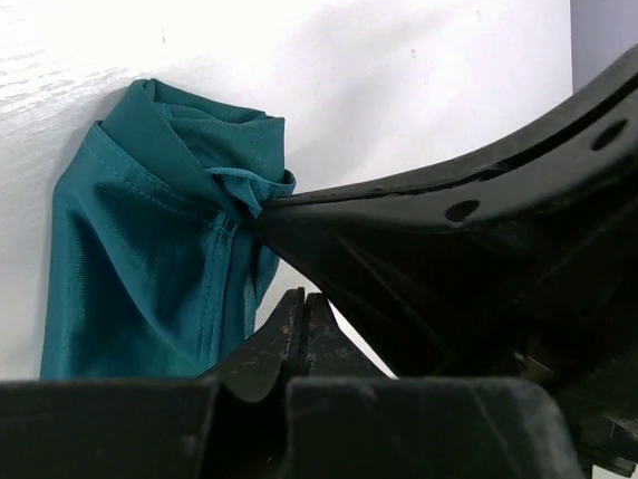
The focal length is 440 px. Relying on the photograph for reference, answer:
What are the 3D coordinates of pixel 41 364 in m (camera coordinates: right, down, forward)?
(-0.100, 0.045, 0.155)

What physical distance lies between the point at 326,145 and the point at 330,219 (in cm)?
11.7

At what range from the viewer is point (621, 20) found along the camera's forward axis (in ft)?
1.50

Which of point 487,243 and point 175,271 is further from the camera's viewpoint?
point 175,271

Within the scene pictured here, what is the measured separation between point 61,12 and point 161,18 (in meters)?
0.04

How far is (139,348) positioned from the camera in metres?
0.17

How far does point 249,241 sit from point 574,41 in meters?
0.49

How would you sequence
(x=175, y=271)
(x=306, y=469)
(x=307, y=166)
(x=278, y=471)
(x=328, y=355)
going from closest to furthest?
1. (x=306, y=469)
2. (x=278, y=471)
3. (x=328, y=355)
4. (x=175, y=271)
5. (x=307, y=166)

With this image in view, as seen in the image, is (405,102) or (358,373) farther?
(405,102)

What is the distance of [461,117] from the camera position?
13.03 inches

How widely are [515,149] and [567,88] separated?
449 millimetres

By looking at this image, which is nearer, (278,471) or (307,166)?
(278,471)

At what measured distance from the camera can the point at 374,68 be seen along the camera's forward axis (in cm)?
25.8

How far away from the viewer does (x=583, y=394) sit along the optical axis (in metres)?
0.09

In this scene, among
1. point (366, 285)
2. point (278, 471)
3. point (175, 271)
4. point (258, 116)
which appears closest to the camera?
point (278, 471)

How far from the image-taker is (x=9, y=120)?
0.14 meters

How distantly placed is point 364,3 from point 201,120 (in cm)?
13.9

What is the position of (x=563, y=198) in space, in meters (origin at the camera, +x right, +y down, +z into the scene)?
(0.047, -0.008, 0.083)

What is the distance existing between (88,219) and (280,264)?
10.3 cm

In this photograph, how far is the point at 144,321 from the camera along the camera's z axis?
0.560ft

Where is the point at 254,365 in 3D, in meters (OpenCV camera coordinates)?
(-0.012, 0.024, 0.082)

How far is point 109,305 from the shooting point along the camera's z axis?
16.1 centimetres

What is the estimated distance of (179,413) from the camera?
3.2 centimetres
